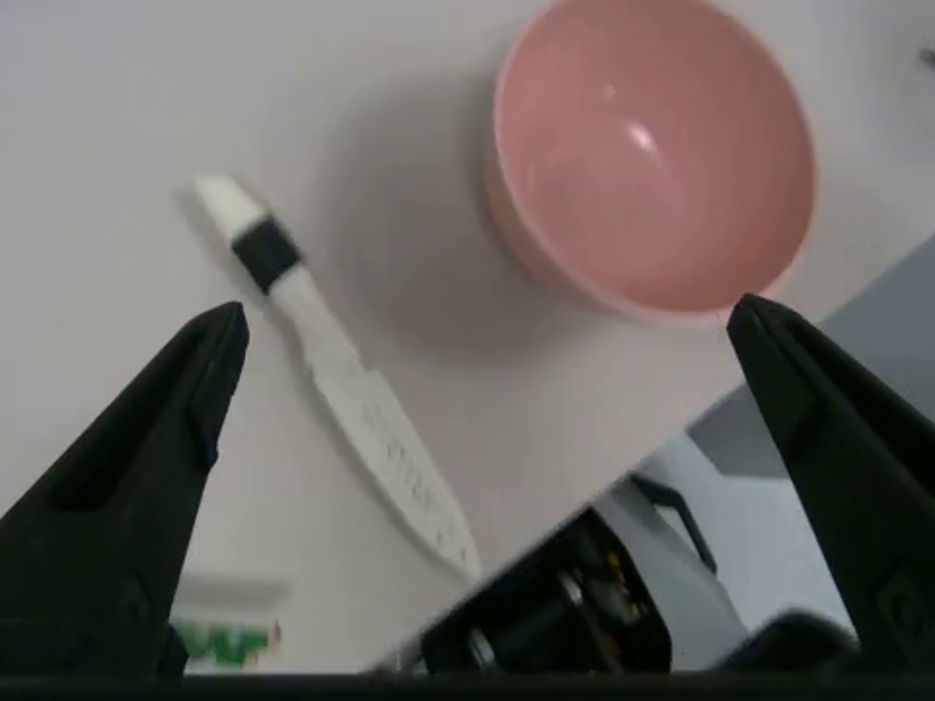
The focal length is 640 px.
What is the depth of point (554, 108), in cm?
31.8
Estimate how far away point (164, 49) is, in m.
0.30
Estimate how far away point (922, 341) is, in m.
0.63
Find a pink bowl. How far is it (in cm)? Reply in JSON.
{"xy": [649, 150], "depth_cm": 33.0}
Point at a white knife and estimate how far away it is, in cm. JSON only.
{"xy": [345, 380], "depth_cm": 28.6}
